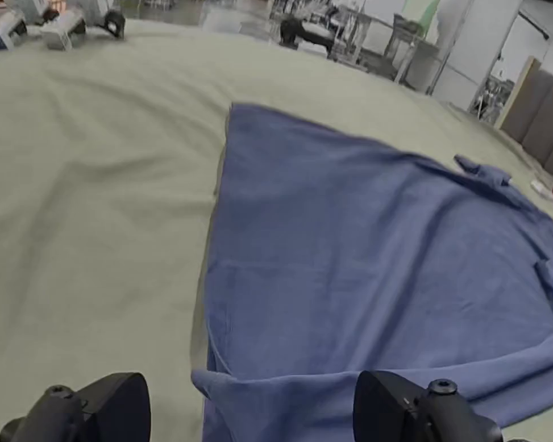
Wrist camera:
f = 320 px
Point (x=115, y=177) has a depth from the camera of 0.256 metres.
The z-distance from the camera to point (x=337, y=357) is 0.191 metres.
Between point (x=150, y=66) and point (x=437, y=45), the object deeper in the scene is point (x=437, y=45).
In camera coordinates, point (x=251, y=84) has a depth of 0.549 metres.
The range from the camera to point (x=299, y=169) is 0.340 metres.
